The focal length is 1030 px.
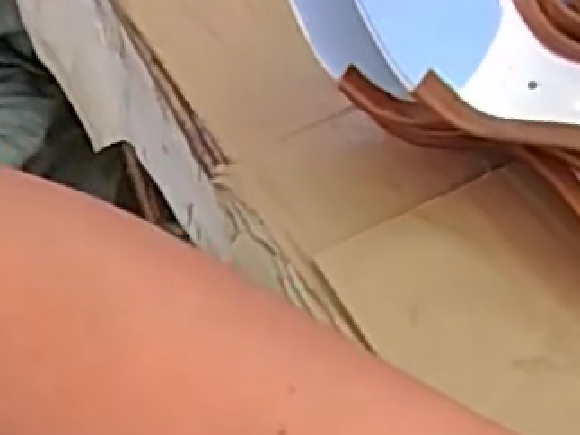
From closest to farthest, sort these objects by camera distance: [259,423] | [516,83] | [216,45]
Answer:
[259,423] → [516,83] → [216,45]

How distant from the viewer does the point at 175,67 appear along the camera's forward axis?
586 millimetres

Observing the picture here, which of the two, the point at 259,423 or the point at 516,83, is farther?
the point at 516,83

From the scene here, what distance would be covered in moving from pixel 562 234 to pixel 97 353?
0.239 meters

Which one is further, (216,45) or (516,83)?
(216,45)

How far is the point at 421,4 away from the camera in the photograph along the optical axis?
42.8 cm

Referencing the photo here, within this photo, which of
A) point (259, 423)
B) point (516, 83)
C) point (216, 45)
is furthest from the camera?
point (216, 45)

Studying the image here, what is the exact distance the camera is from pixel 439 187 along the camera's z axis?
48.1 cm

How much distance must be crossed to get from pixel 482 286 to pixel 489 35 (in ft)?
0.354

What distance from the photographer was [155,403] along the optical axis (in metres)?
0.288

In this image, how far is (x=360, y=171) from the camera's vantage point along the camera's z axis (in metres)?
0.502

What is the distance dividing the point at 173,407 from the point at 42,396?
0.036m

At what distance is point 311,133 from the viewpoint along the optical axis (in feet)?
1.725

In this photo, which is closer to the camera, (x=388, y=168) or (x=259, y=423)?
(x=259, y=423)

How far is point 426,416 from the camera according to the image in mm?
283

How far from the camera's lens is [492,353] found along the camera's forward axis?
16.57 inches

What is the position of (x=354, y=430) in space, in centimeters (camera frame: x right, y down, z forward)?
(1.8, 5.7, 27.9)

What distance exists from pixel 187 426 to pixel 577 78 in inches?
8.99

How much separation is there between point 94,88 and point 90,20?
69 mm

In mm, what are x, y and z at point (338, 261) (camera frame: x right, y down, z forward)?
(22, 19, 460)

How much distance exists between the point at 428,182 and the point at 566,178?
8.4 cm

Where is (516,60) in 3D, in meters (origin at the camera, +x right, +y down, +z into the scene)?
(0.097, -0.067, 0.434)

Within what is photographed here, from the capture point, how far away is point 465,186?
47.8 centimetres
